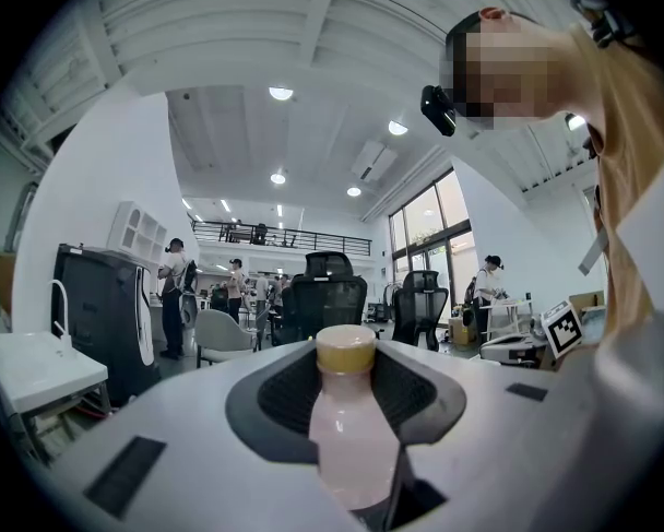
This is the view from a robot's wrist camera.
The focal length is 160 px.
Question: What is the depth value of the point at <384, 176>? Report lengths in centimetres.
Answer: 509 cm

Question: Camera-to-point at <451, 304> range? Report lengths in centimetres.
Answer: 362 cm

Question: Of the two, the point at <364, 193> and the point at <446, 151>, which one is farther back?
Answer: the point at <364, 193>

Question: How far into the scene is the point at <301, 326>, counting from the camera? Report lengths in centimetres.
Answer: 107 cm

